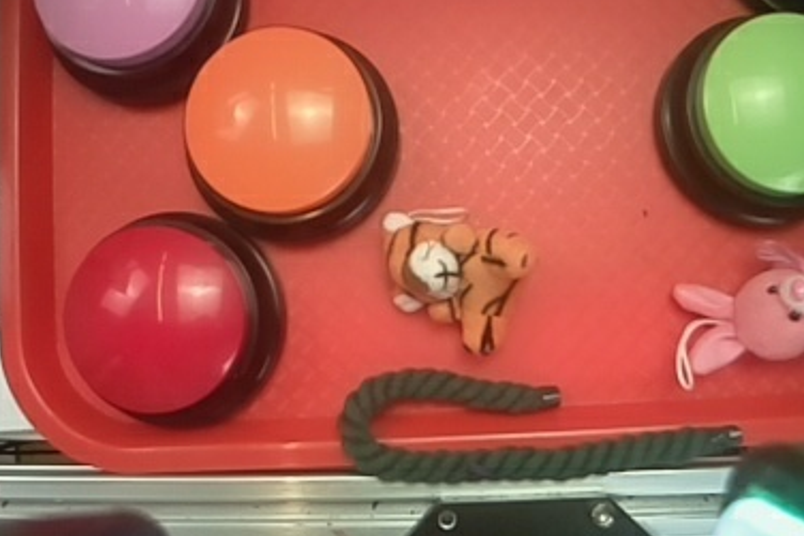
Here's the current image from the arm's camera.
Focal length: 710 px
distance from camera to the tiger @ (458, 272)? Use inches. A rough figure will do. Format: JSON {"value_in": 10}
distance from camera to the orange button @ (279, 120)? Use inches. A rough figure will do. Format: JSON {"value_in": 10}
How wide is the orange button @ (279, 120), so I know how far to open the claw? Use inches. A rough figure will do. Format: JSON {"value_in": 3}
